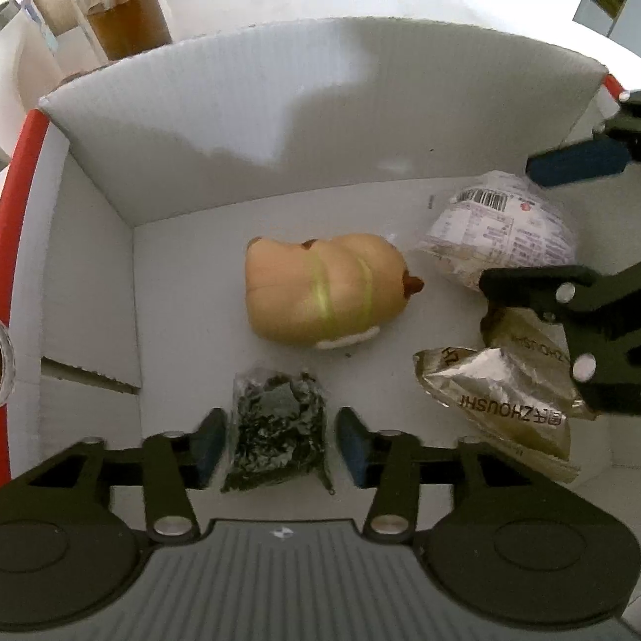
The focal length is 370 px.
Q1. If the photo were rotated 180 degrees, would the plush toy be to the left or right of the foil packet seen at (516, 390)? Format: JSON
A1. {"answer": "right"}

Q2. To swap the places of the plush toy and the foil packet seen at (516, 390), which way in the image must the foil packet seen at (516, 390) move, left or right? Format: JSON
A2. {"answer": "left"}

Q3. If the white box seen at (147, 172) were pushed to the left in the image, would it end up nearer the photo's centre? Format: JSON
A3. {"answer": "no"}

